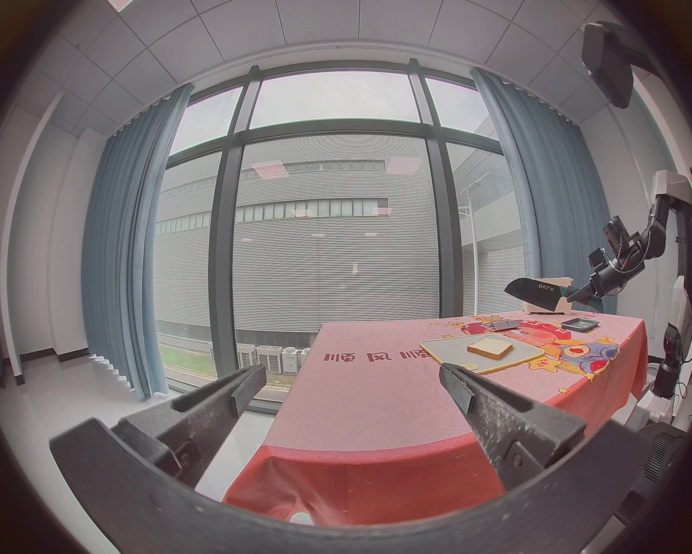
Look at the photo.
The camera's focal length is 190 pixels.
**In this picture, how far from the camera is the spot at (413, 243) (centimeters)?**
113.6

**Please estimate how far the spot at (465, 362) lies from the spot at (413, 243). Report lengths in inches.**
36.7

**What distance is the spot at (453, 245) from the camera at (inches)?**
38.7

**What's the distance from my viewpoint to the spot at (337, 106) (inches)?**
46.2

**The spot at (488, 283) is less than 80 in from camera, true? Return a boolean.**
true

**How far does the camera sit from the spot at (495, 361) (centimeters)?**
28.3

